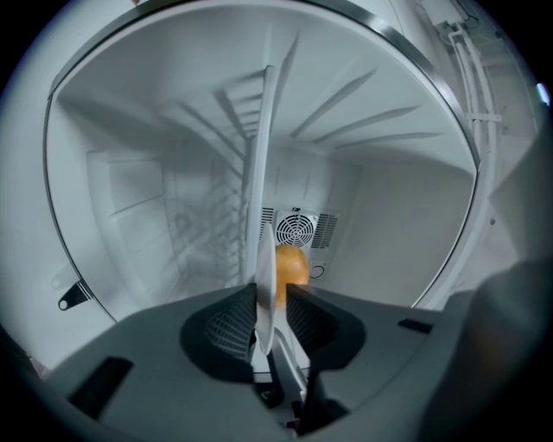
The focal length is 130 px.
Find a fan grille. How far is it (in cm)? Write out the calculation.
Position in the image: (295, 230)
Edge pixels: (277, 226), (314, 233)
Span in the image = √((314 - 277)² + (233 - 226)²) = 38 px
Actual span ≈ 8.4 cm
Depth = focal length × actual span / span in the image = 130 × 8.4 / 38 = 28.7 cm
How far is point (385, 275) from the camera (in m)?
0.174
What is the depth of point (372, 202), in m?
0.218
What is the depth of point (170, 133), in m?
0.153
